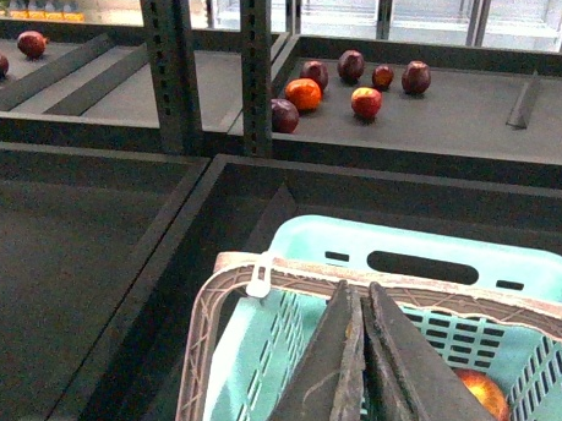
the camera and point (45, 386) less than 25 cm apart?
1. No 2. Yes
1. No
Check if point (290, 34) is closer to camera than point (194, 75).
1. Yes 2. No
2. No
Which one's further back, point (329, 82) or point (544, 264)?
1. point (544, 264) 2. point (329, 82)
2. point (329, 82)
